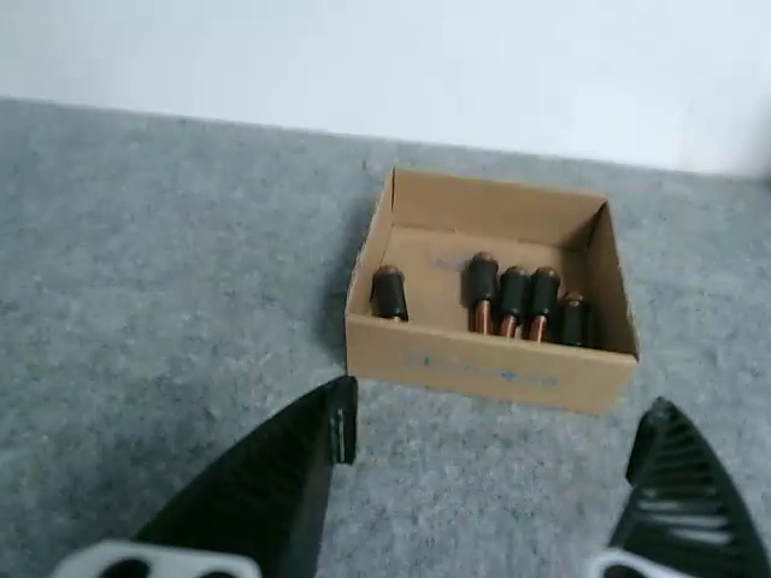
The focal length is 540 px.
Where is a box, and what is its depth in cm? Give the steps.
Location: (487, 367)
Edge pixels: (355, 266), (631, 311)
Size in the image = sqrt((631 - 355)^2 + (311 - 266)^2) = 280 px
Physical size ≈ 16.0 cm
Depth = focal length * physical size / size in the image = 540 * 16.0 / 280 = 30.9 cm
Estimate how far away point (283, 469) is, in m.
0.096
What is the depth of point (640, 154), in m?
0.510
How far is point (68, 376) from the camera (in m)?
0.311
